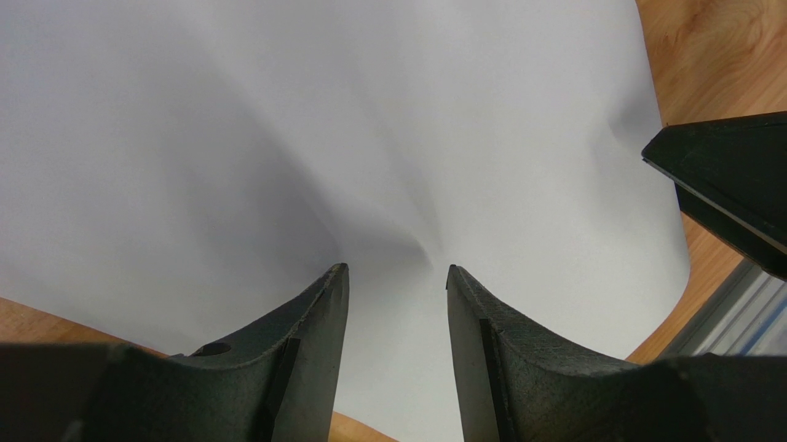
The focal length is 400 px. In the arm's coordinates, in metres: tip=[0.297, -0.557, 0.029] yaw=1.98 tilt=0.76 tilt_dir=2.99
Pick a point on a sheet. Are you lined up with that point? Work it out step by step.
Sheet: at (249, 142)
Going straight down, the gripper lands at: (383, 265)
Offset right in the image ~ -0.047 m
Offset up in the image ~ 0.049 m
Image right, in the arm's axes = (cos(yaw), sin(yaw)) = (cos(1.98), sin(1.98)) = (-0.398, 0.917)
Image up, in the arm's axes = (-sin(yaw), cos(yaw)) = (-0.917, -0.398)
Move = offset right * image right + offset up * image up = -0.047 * (-0.398, 0.917) + 0.049 * (-0.917, -0.398) = (-0.026, -0.063) m
New position = tip + move = (0.297, -0.557) + (-0.026, -0.063) = (0.271, -0.620) m
Length of the move = sqrt((-0.026)**2 + (-0.063)**2) = 0.068 m
Lined up (within 0.02 m)? 0.068 >= 0.02, so no
